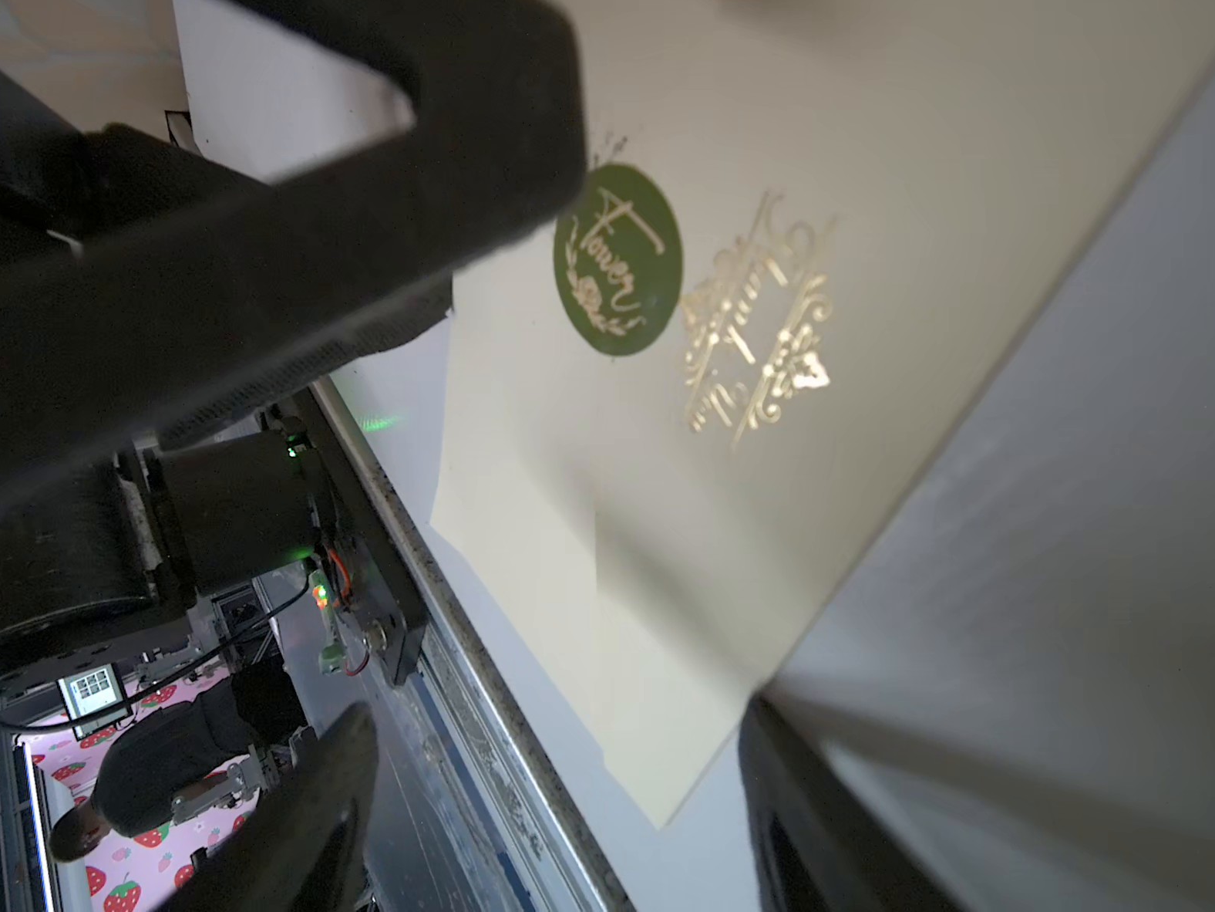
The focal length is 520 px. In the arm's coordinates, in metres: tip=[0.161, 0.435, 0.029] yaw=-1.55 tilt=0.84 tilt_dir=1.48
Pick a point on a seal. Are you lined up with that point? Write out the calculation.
Seal: at (619, 260)
Where the gripper would land if it went straight down: (653, 654)
Gap right in the image: about -0.013 m
Gap up in the image: about 0.075 m
Image right, in the arm's axes = (cos(yaw), sin(yaw)) = (cos(-1.55), sin(-1.55)) = (0.021, -1.000)
Image up, in the arm's axes = (-sin(yaw), cos(yaw)) = (1.000, 0.021)
Move = gap right * image right + gap up * image up = -0.013 * (0.021, -1.000) + 0.075 * (1.000, 0.021) = (0.075, 0.015) m
Goal = tip + move = (0.161, 0.435) + (0.075, 0.015) = (0.236, 0.450) m
Distance to move = sqrt(0.075^2 + 0.015^2) = 0.076 m
Lined up (within 0.02 m)? 0.076 >= 0.02, so no
